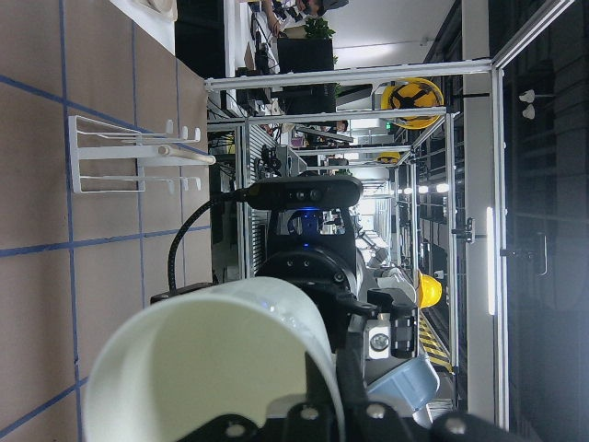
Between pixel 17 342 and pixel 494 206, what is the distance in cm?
123.0

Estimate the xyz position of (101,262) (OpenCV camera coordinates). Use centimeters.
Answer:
(-37.3, 7.9, 80.0)

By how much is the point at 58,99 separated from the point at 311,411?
74.0 cm

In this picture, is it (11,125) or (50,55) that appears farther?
(50,55)

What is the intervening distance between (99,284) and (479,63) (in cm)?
121.5

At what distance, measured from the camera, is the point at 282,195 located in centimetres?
32.0

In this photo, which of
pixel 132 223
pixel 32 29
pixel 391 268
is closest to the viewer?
pixel 391 268

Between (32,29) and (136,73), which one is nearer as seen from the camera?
(32,29)

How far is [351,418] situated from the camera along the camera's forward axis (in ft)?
0.37

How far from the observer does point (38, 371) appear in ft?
2.08

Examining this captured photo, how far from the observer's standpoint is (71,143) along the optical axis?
71.5cm

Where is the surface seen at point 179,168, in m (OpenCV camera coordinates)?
(-0.332, -0.141, 1.163)

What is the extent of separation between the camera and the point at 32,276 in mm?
627

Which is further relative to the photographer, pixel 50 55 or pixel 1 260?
pixel 50 55

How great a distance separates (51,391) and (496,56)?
134.6 centimetres

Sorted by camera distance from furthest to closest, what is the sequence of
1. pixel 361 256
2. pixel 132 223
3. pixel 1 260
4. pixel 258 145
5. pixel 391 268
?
pixel 258 145, pixel 132 223, pixel 1 260, pixel 391 268, pixel 361 256

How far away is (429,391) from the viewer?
41.0 cm

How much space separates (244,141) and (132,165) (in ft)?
3.60

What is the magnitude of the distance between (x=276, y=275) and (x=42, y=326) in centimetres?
52.7

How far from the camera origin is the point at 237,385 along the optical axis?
194mm

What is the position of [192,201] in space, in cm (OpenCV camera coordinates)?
(-31.9, -5.6, 125.6)

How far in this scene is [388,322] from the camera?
22.0 cm

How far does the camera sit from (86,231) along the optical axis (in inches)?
29.76
